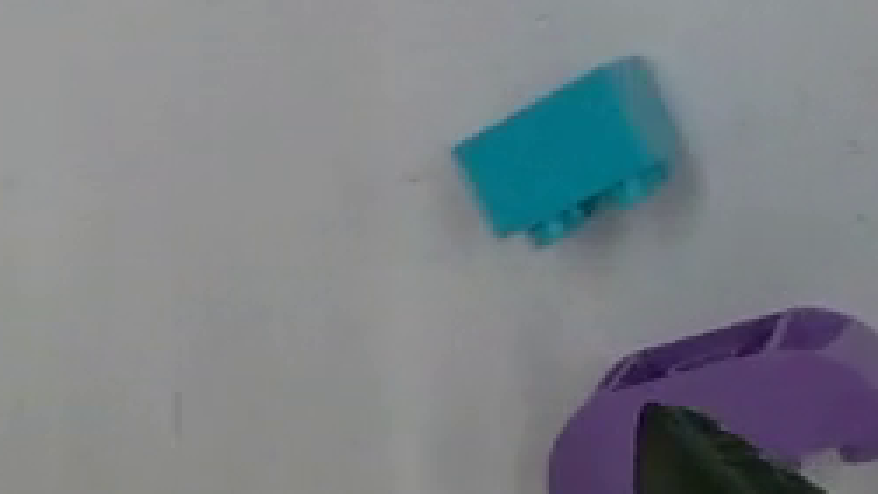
Which horizontal direction in the image must a gripper holding the purple lego located at column 802, row 380 go to deliver it to the teal lego located at column 585, row 152, right or left?
=> left
To push the teal lego located at column 585, row 152 off the farther of the photo's left and right edges, which side of it do I poke, left or right?
=> right
If the frame stays fixed, which way must the picture move to put the purple lego located at column 802, row 380 in the centre, right or left?
=> left
Suppose you tipped the photo onto its side so its top edge faced right. Which of the purple lego located at column 802, row 380 or the teal lego located at column 585, row 152 would sit nearer the right edge?
=> the teal lego
